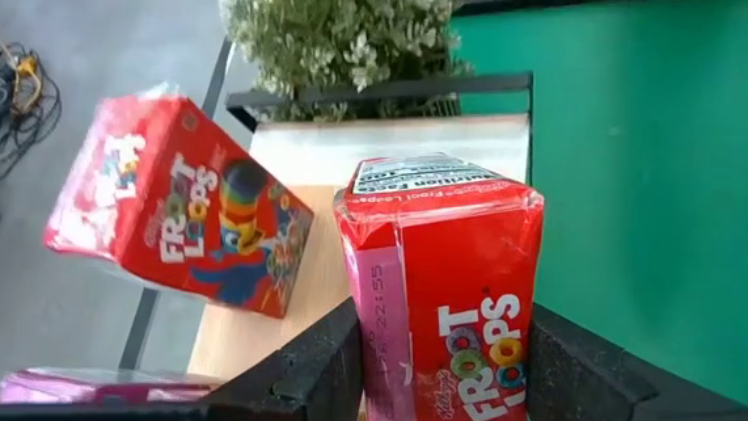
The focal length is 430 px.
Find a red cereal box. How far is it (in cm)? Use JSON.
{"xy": [174, 209], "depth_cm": 17.2}
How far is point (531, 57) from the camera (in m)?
0.436
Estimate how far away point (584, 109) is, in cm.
40.1
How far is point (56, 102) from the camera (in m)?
2.037
